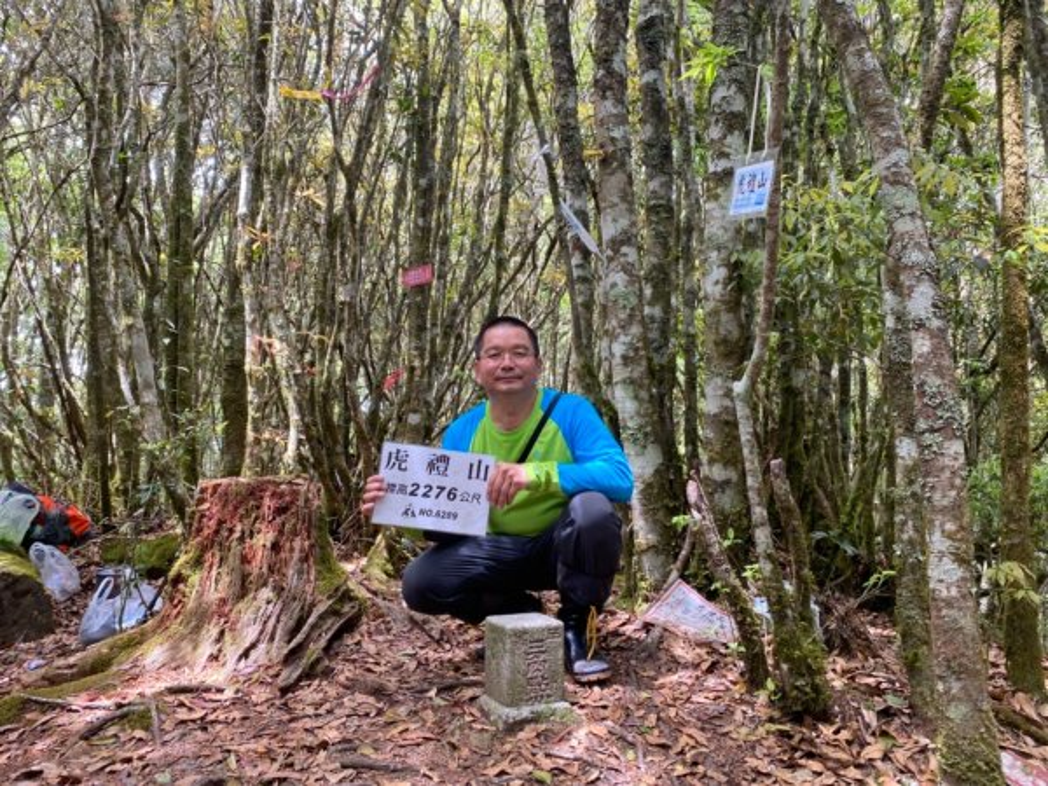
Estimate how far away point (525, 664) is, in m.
2.48
